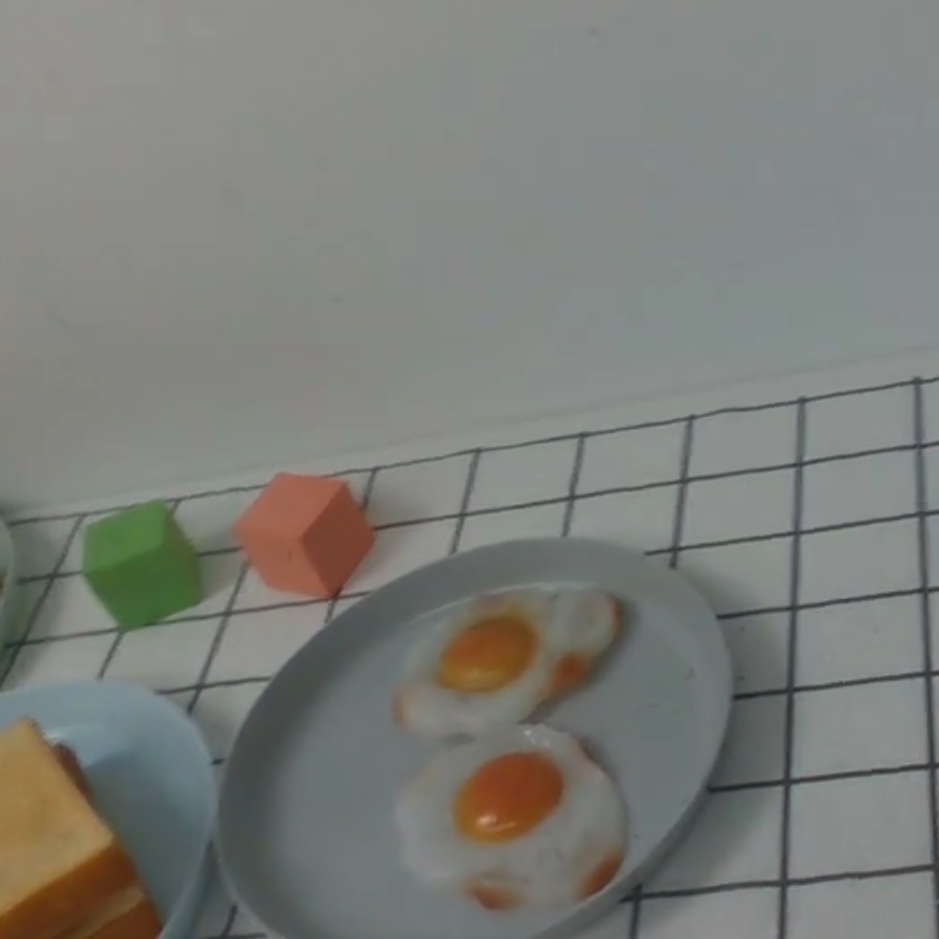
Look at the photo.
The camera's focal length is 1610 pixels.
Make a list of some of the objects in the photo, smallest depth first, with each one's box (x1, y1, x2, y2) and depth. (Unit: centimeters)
- fried egg: [396, 725, 627, 910], 54.0 cm
- fried egg: [394, 586, 620, 739], 59.1 cm
- pink cube: [233, 474, 374, 597], 64.1 cm
- green cube: [84, 502, 203, 629], 66.1 cm

